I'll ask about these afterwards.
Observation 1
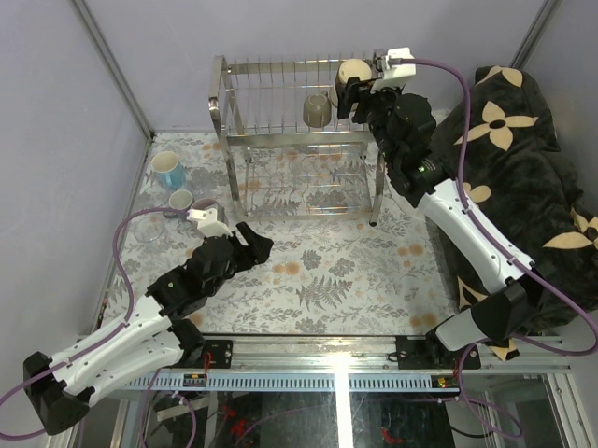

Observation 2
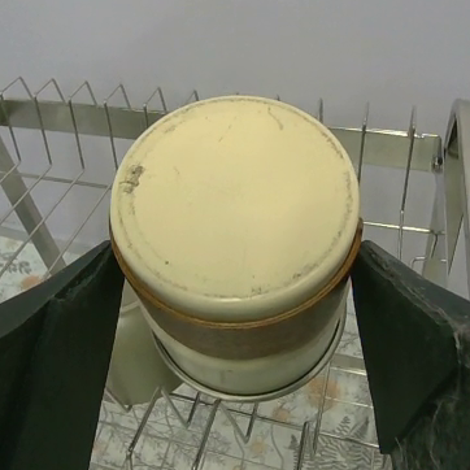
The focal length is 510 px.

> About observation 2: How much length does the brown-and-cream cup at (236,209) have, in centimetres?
8.7
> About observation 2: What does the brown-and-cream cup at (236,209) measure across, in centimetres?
5.8
